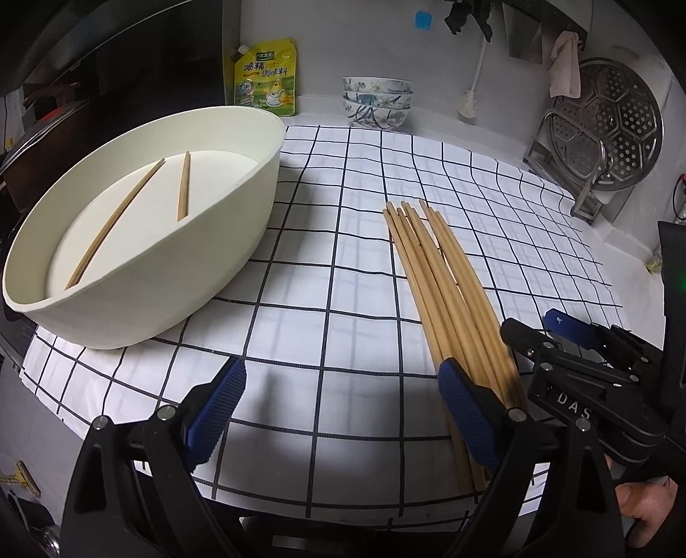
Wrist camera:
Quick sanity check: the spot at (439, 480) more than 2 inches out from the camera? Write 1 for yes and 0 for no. 1
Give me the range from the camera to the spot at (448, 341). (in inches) 6.4 inches
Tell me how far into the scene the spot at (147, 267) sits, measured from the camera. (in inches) 3.7 inches
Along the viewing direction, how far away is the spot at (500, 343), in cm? 16.4 centimeters
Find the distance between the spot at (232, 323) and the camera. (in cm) 15.9 centimeters
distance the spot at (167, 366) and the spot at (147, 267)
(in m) 0.075 meters
